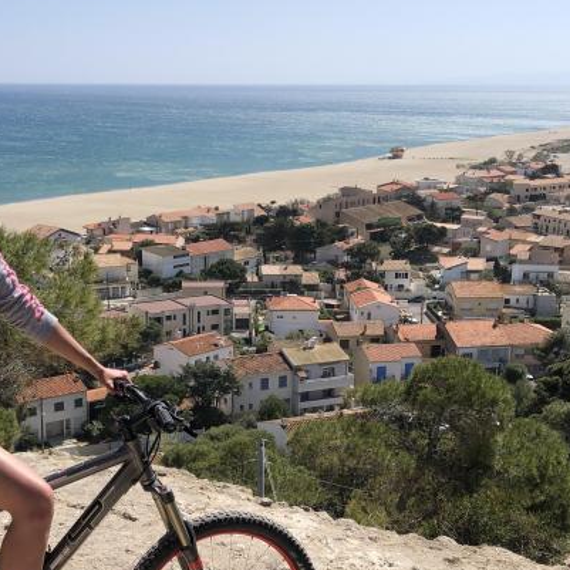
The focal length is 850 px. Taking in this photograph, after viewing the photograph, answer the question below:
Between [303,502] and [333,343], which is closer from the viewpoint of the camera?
[303,502]

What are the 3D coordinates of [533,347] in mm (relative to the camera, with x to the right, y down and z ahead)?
(10602, 2711, 37153)

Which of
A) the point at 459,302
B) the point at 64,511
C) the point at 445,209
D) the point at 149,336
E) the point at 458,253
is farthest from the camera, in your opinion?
the point at 445,209

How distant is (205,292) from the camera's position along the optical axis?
142 ft

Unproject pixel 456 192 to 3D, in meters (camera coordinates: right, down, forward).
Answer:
(15.11, -8.09, 77.18)

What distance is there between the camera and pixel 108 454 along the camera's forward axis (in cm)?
270

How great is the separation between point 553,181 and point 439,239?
74.8ft

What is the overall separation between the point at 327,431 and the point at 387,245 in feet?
154

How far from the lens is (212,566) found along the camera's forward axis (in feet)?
9.95

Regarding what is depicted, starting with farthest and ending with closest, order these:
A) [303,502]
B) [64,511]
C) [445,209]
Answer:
[445,209]
[303,502]
[64,511]

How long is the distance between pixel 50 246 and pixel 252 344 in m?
27.5

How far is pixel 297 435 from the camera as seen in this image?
13886mm

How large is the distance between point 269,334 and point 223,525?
35.4 meters

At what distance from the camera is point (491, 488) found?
34.4 feet

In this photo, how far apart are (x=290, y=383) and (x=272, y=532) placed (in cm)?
2832

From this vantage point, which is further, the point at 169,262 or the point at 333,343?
the point at 169,262

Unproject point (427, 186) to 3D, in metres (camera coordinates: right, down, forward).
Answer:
(12.76, -8.79, 78.74)

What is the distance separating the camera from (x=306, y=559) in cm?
309

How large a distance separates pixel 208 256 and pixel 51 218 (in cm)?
1376

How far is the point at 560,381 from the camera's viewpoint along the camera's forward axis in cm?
2885

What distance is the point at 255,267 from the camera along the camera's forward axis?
52448mm

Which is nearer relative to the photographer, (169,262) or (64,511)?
(64,511)

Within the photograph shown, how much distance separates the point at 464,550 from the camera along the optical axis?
517cm
